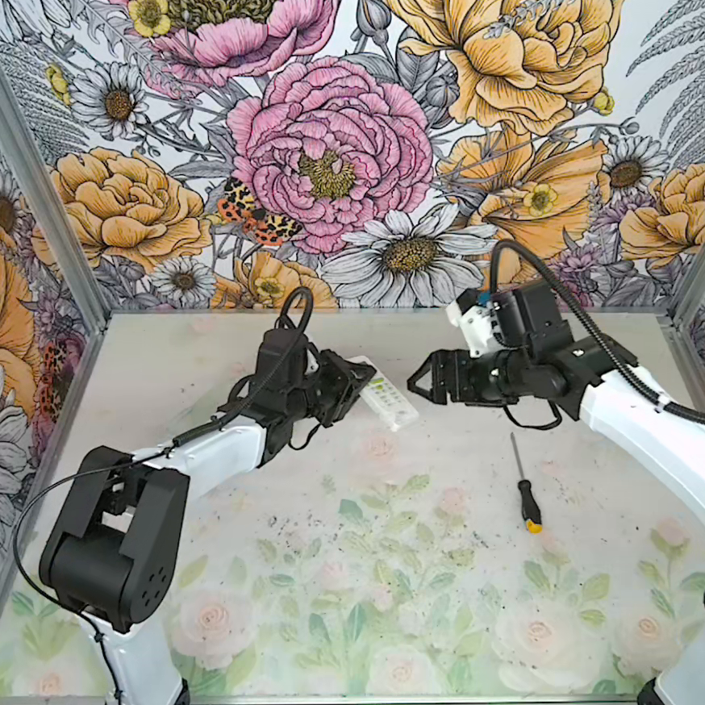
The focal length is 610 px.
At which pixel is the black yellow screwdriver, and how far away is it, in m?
(531, 515), 0.940 m
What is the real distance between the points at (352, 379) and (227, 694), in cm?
44.1
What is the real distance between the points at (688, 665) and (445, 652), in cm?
32.3
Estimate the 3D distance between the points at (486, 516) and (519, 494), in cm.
6.7
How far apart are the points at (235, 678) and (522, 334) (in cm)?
58.3
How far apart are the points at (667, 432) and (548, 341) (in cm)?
16.3
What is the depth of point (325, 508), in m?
0.979
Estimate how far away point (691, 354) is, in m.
1.240
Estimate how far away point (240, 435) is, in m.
0.659
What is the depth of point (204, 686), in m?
0.804
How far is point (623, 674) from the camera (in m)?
0.811
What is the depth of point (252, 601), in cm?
86.7
